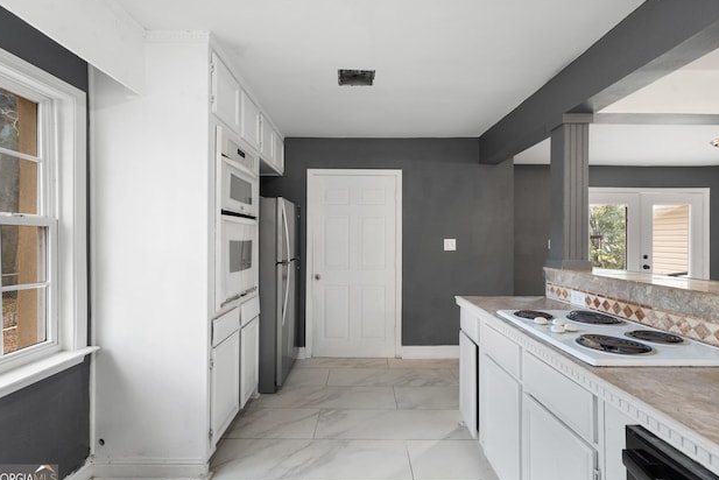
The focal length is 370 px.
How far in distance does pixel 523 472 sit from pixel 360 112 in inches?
107

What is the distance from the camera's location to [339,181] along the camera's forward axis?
4.00m

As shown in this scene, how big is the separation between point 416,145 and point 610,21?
2277mm

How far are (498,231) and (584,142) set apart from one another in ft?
5.74

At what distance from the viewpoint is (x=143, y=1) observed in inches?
66.3

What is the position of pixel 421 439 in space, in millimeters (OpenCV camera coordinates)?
(395, 1282, 2378)

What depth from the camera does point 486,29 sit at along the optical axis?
1.92 meters

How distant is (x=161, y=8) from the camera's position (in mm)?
1737

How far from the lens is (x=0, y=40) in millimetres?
1435

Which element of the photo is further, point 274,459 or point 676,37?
point 274,459

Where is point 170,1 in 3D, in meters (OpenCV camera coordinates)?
(-0.86, -1.09, 1.69)

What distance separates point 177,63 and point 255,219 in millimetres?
1181

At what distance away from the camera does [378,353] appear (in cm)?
398

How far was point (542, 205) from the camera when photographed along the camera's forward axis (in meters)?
4.97

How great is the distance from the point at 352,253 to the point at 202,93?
93.9 inches

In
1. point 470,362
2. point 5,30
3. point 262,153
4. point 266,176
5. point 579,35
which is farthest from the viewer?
point 266,176

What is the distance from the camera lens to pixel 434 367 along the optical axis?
3.69m

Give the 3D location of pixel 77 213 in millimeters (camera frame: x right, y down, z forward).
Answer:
(-1419, -132, 1852)

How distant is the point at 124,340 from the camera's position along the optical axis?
195cm

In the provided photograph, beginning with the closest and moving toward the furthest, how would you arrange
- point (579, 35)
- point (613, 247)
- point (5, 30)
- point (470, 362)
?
point (5, 30)
point (579, 35)
point (470, 362)
point (613, 247)

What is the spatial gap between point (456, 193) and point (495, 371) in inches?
96.9

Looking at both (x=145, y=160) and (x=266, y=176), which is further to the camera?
(x=266, y=176)

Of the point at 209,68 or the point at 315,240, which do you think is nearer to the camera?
the point at 209,68
